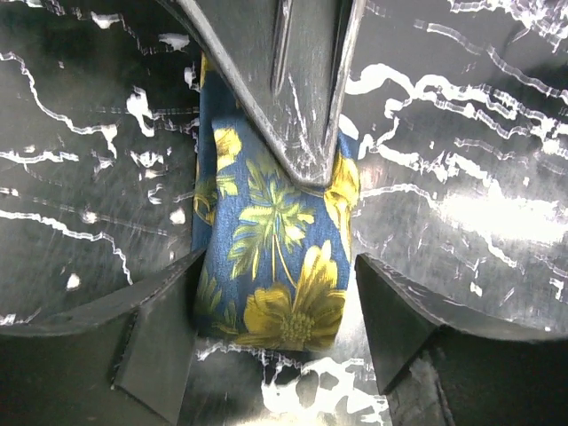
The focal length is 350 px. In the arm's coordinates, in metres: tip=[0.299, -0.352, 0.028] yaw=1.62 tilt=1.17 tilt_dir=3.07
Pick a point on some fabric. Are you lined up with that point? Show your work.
Fabric: at (275, 235)
Spot straight below the gripper: (280, 261)
Gap right in the image ≈ -0.013 m
Gap up in the image ≈ 0.002 m
Image right, in the arm's axes = (cos(yaw), sin(yaw)) = (cos(1.62), sin(1.62)) = (-0.049, 0.999)
Image up, in the arm's axes = (-sin(yaw), cos(yaw)) = (-0.999, -0.049)
Move = gap right × image right + gap up × image up = -0.013 × (-0.049, 0.999) + 0.002 × (-0.999, -0.049) = (-0.001, -0.013) m
Goal = tip + move = (0.299, -0.352) + (-0.001, -0.013) = (0.298, -0.365) m
Distance to move = √((-0.001)² + (-0.013)²) = 0.013 m
Lined up (within 0.02 m)? 0.013 < 0.02, so yes
